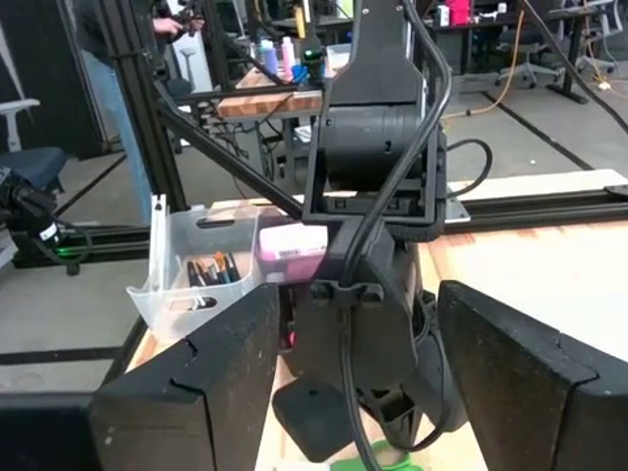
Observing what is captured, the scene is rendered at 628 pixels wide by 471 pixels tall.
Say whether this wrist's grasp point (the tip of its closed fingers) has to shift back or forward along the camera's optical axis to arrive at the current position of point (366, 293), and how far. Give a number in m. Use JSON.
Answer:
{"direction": "forward", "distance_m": 0.082}

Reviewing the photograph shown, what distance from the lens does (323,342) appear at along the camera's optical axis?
0.684 feet

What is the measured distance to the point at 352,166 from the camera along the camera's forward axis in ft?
0.813

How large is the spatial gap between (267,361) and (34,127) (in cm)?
427.5

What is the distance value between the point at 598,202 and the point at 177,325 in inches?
25.30

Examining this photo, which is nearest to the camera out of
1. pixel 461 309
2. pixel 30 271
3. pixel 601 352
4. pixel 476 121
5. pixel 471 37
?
pixel 601 352

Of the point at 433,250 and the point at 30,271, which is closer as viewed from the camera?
the point at 433,250

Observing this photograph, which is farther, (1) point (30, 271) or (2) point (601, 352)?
(1) point (30, 271)

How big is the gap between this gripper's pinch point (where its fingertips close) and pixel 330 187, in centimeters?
17.1

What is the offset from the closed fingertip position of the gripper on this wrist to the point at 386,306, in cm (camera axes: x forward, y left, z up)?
(8.5, -1.9, -1.5)

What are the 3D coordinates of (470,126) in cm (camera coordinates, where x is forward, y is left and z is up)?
(338.5, -126.2, 88.2)

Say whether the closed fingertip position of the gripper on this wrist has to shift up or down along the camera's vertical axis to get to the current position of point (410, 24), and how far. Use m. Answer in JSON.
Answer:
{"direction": "up", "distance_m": 0.155}

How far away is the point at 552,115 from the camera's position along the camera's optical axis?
341.8cm

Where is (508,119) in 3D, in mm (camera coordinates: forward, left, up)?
(3438, -1601, 954)

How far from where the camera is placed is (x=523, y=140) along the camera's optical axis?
2.999 meters

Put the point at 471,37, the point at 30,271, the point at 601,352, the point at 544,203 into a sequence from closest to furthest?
the point at 601,352, the point at 544,203, the point at 30,271, the point at 471,37

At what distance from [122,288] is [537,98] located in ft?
12.492

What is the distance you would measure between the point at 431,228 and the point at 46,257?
68.7 centimetres

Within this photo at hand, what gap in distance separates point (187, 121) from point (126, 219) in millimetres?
2401

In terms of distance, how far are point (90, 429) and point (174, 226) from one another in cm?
61.6

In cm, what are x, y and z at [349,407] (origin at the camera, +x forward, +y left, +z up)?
(20.6, -1.8, -8.3)

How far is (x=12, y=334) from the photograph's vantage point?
1.935 meters

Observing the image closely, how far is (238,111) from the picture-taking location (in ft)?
5.272

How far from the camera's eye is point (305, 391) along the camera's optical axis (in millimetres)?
302

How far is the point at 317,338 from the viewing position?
20.9 cm

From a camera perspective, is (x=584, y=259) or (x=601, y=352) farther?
(x=584, y=259)

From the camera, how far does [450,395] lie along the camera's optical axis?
0.253m
